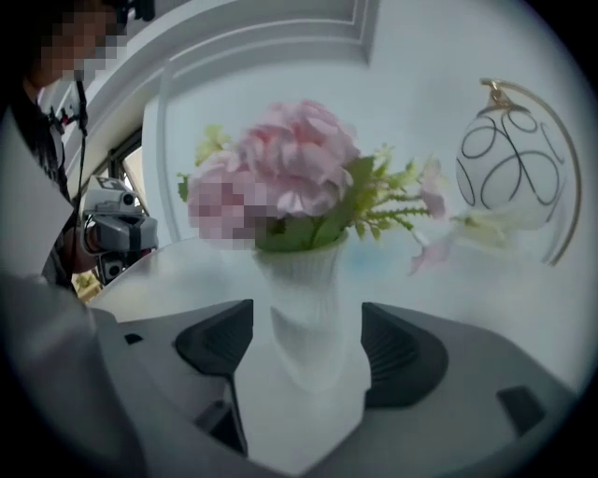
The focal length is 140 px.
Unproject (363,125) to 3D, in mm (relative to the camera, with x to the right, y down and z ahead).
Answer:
(231, -416, 426)

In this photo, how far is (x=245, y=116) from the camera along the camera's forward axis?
40.7cm

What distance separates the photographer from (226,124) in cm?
41.2

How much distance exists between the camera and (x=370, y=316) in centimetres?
7.1

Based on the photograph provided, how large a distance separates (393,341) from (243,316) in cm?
8.3

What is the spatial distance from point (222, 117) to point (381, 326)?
69.9 cm

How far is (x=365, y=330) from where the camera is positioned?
74mm

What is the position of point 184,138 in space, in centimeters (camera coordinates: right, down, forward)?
(-49.0, -40.5, 41.2)

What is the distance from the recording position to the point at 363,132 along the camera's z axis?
433 millimetres

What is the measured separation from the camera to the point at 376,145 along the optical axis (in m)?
0.44

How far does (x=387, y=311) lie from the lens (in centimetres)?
6.0

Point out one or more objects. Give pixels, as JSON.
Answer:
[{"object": "flowers", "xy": [299, 168]}, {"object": "vase", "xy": [304, 317]}]

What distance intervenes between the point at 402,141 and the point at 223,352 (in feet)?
2.00

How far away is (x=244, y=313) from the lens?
0.257 ft
